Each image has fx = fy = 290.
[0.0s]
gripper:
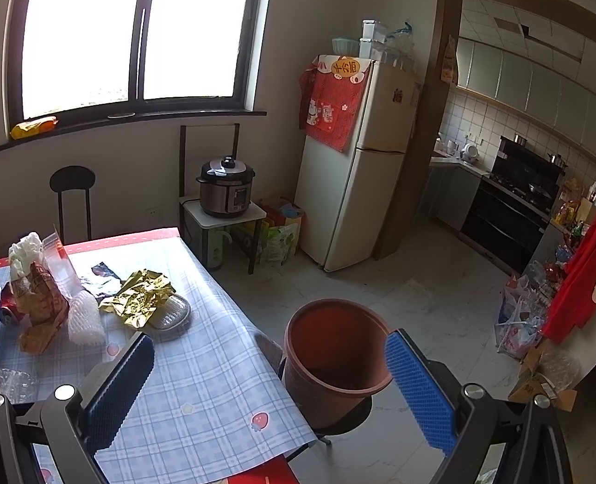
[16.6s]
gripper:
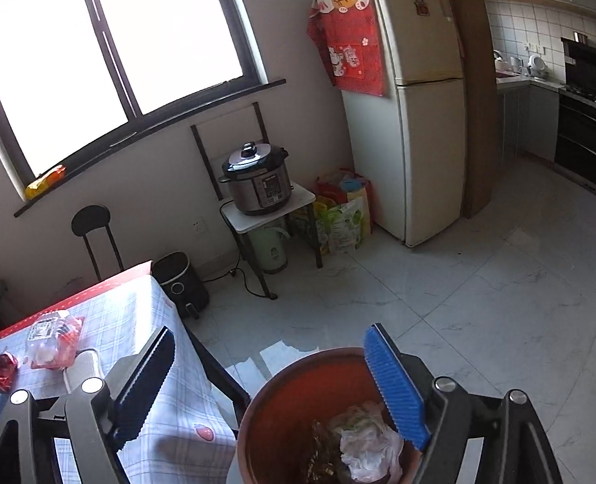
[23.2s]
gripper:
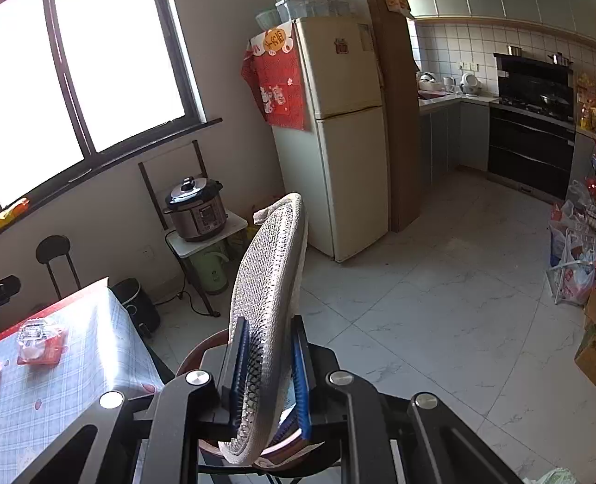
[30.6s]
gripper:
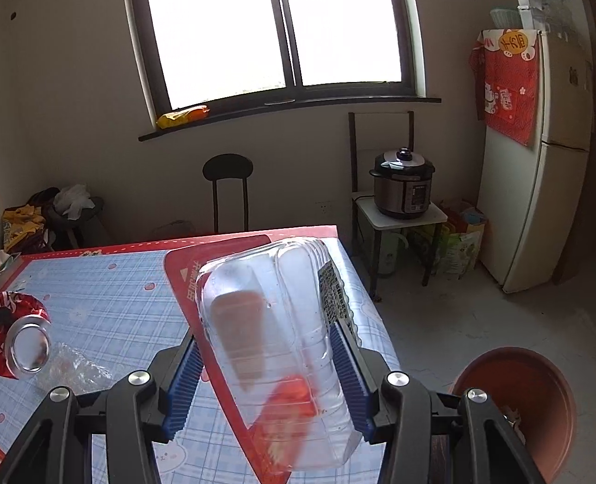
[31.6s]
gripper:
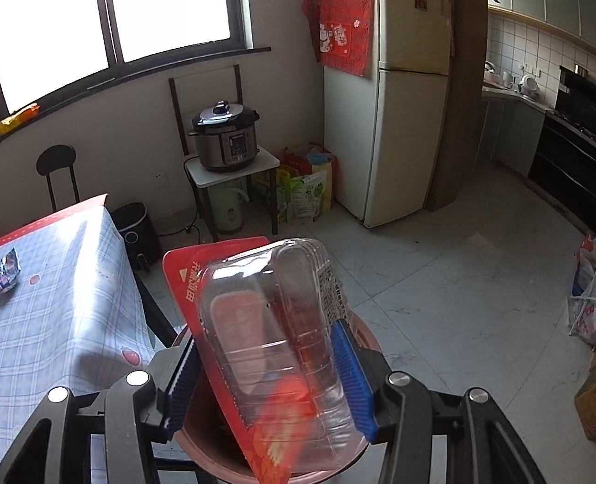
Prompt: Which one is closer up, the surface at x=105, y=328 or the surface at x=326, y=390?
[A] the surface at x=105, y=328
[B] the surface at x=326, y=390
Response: [B] the surface at x=326, y=390

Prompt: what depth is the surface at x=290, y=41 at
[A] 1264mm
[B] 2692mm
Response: [A] 1264mm

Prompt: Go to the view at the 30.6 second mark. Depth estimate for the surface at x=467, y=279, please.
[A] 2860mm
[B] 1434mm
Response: [B] 1434mm

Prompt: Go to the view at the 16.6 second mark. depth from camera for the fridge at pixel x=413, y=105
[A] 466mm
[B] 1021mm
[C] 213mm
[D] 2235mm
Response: [B] 1021mm

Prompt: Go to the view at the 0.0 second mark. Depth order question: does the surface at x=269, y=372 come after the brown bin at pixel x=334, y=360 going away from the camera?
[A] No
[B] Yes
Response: [A] No

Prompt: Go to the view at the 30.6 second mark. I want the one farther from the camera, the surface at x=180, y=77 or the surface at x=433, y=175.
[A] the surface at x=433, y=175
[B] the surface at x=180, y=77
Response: [A] the surface at x=433, y=175

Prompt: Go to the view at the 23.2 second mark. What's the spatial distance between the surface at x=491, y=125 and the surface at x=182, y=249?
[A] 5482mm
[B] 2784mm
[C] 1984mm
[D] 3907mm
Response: [B] 2784mm

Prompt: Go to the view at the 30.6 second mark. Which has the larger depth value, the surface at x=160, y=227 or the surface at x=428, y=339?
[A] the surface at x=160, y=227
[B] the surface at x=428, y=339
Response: [A] the surface at x=160, y=227

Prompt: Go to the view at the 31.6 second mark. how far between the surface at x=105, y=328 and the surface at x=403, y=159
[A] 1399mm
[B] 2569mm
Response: [A] 1399mm

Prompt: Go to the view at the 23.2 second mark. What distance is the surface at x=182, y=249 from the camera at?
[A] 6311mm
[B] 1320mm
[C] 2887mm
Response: [B] 1320mm

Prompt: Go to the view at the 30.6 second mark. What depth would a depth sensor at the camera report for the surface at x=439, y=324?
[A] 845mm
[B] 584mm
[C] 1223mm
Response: [C] 1223mm

